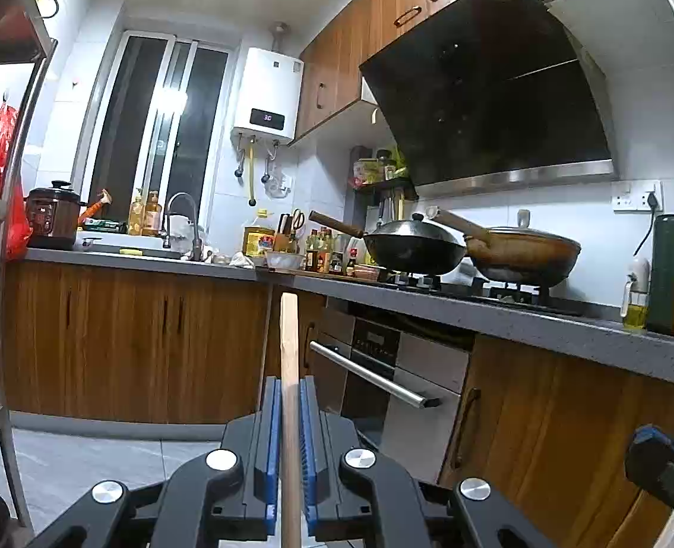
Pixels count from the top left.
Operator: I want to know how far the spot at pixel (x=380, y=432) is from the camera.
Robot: Maybe 2.5 ft.
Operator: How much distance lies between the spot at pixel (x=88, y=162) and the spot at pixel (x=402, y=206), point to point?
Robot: That's roughly 5.6 ft.
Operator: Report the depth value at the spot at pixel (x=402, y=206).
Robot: Around 5.4 ft.
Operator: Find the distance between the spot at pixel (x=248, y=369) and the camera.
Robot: Maybe 4.9 ft.
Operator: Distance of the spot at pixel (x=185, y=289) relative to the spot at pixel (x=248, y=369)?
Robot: Around 1.4 ft, point to point.
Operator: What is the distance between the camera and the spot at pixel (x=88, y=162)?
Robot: 5.5 ft or so.
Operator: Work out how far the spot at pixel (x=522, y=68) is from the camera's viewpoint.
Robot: Looks like 2.8 ft.
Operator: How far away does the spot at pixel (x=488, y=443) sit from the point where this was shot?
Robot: Close to 1.7 ft.
